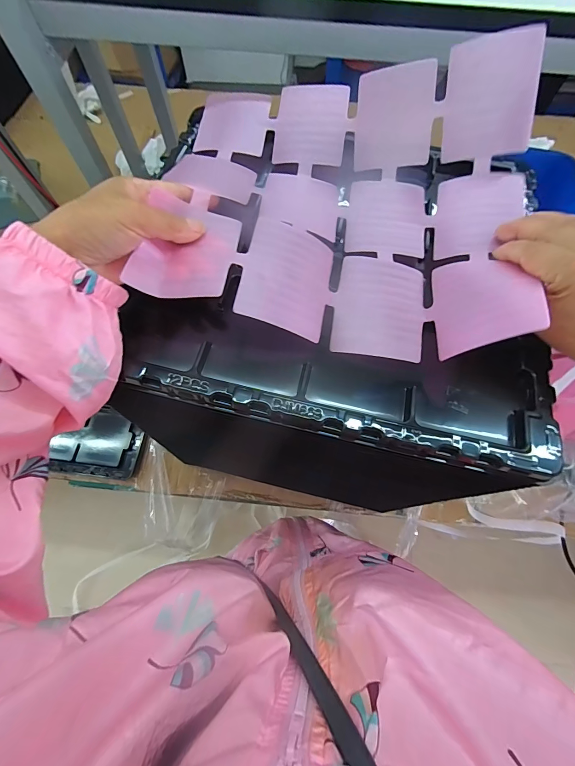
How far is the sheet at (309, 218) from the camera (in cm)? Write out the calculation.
Endpoints: (122, 282), (538, 282)
Actual span: about 36.4 cm
Apparent span = 538 - 122 = 416 px
Focal length: about 340 px
Distance from the camera = focal length * actual span / apparent span = 340 * 36.4 / 416 = 29.8 cm
